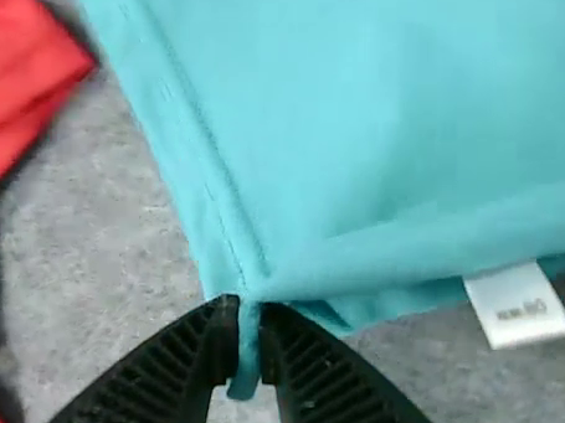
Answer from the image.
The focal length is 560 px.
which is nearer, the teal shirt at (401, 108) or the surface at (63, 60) The teal shirt at (401, 108).
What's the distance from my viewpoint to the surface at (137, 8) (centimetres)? Somewhere near 16.5 centimetres.
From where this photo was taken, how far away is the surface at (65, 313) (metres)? It's about 0.186 metres away.
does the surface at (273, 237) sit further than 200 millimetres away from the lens No.
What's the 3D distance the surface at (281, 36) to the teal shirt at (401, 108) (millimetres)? About 39 millimetres, straight-line.
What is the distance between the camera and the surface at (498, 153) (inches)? Looks like 5.4 inches.
